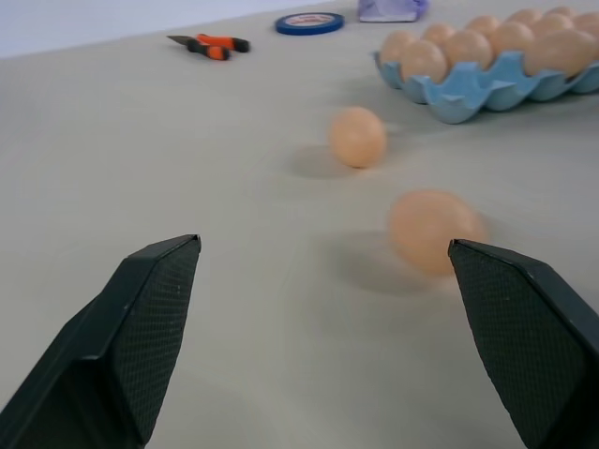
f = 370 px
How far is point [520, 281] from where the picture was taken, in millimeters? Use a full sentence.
Seen from the camera, point [520, 281] lies at a depth of 71 millimeters.
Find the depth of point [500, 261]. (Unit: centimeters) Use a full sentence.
Point [500, 261] has a depth from the camera of 7.9 centimeters.
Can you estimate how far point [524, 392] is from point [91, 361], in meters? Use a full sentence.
The estimated distance from point [524, 392] to point [91, 361] is 0.077 meters.
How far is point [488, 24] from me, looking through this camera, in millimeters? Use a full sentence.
The distance between the lens and point [488, 24] is 353 millimeters.
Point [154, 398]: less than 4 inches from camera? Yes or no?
Yes.
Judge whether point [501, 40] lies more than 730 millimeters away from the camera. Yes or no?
No.
